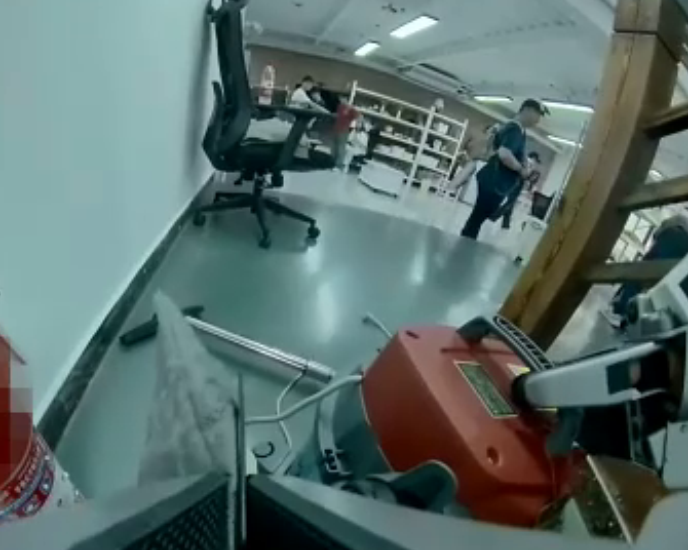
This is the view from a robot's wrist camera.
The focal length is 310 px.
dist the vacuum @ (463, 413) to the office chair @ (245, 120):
136.6 cm
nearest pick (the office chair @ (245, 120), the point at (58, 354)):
the point at (58, 354)
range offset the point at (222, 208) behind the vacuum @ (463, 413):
132.5 cm
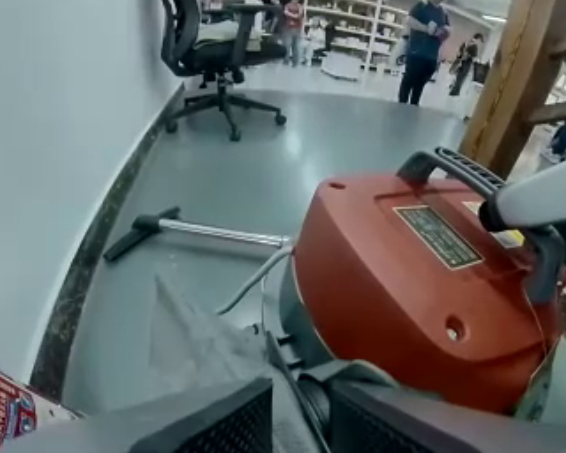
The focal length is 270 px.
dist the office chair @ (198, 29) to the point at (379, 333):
139.0 cm
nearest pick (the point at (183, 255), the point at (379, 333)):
the point at (379, 333)
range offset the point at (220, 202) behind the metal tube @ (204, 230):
24.2 cm
